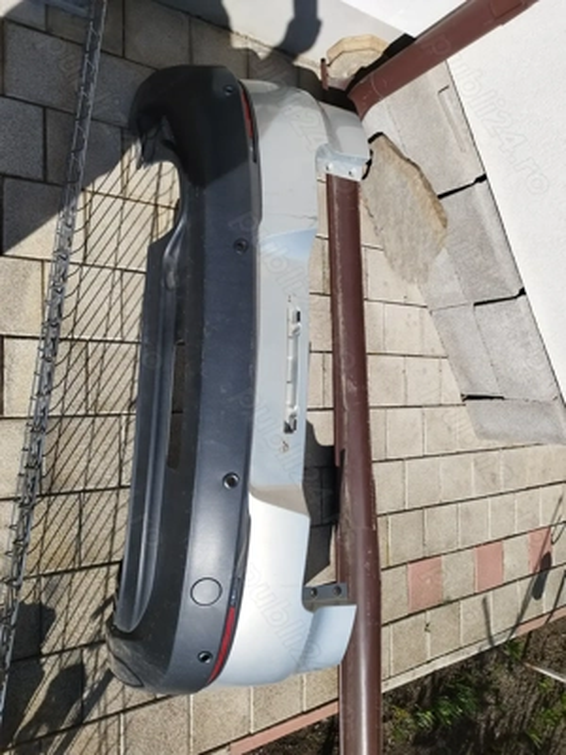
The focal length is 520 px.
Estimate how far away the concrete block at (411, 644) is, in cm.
204.0
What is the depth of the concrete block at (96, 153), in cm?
143.7
